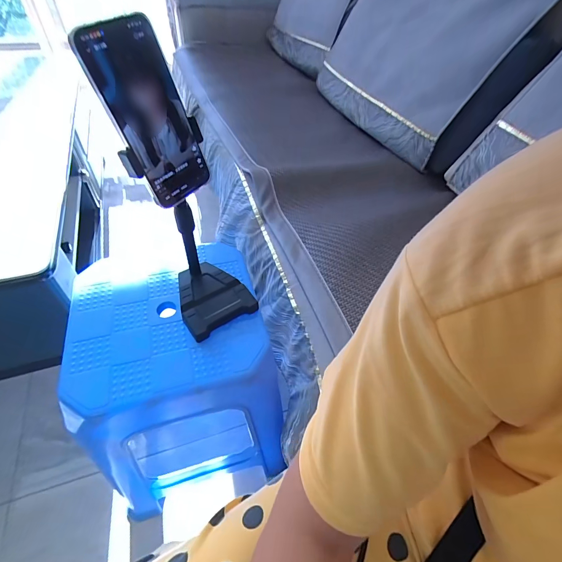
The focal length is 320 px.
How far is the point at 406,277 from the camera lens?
0.169m

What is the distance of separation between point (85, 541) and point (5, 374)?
1.281 feet

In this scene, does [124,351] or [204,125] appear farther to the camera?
[204,125]

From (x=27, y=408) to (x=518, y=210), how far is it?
1.026 metres

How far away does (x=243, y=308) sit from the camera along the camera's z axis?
0.479 metres

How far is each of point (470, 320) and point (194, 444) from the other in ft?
2.588

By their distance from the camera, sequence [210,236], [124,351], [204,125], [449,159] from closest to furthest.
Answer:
[124,351]
[449,159]
[204,125]
[210,236]

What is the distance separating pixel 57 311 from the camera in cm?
62.6

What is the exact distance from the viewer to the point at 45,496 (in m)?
0.690

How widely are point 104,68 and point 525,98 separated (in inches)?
29.53

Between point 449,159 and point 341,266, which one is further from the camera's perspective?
point 449,159

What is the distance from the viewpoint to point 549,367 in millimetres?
130

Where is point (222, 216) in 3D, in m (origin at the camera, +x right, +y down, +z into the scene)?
(-0.149, -0.163, 0.809)

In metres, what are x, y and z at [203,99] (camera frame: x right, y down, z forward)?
(-0.277, -0.651, 1.139)

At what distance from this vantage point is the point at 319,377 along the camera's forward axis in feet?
1.612

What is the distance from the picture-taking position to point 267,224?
0.680 meters

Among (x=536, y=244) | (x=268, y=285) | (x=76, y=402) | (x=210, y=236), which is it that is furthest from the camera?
(x=210, y=236)

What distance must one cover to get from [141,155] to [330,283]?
361mm

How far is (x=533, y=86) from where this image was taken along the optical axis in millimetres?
624

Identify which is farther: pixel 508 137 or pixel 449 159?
pixel 449 159

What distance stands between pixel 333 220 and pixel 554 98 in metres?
0.451

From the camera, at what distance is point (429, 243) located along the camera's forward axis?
17.0 centimetres

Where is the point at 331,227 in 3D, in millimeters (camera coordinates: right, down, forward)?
(103, -109, 647)
